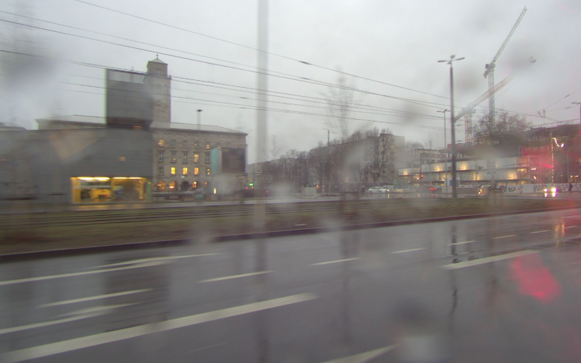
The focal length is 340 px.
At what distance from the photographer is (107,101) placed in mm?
35703

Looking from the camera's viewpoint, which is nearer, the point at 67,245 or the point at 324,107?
the point at 67,245

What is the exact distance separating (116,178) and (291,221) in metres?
30.0

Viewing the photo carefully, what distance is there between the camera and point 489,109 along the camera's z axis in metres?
18.9

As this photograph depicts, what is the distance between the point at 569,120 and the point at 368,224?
26.1m

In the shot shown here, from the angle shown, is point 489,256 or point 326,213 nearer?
point 489,256

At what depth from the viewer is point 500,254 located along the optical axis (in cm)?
720

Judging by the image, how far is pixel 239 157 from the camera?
22.7m

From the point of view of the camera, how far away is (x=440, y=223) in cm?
1311

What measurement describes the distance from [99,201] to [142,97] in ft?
37.6

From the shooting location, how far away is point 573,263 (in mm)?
27343

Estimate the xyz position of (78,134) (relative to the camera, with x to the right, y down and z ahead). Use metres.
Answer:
(-21.20, -4.46, 34.39)

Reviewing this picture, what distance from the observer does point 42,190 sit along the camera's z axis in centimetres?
3302

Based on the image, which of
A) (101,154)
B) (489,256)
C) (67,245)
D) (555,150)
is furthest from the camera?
(101,154)

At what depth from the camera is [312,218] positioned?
41.9 feet

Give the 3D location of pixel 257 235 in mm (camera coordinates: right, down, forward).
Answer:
(-896, 1395, 9263)

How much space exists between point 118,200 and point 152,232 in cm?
2981

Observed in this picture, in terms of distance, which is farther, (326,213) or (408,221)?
(326,213)

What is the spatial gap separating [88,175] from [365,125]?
31589mm

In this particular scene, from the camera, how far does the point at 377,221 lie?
11.8m

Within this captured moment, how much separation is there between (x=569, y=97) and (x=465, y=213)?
2091cm

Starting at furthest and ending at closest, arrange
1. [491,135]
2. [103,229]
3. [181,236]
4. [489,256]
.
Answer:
[491,135] → [103,229] → [181,236] → [489,256]

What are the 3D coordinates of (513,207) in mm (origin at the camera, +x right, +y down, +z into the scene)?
(11391, 1265, 17653)
